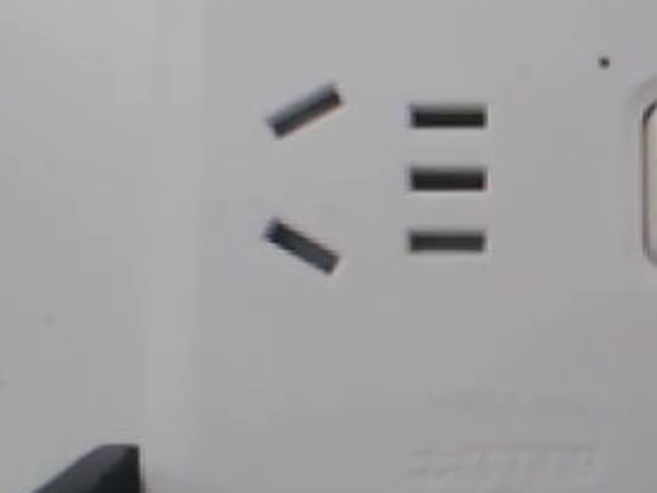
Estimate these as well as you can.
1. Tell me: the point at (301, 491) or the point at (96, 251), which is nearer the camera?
the point at (301, 491)
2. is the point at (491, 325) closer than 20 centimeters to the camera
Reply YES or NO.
YES
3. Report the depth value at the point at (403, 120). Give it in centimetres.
approx. 11.5 centimeters
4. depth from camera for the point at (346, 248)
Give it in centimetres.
approx. 11.4 centimeters
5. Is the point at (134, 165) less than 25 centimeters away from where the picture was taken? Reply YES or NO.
YES
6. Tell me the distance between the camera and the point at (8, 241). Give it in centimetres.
approx. 14.9 centimeters
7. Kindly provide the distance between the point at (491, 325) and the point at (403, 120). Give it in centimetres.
approx. 2.2 centimeters
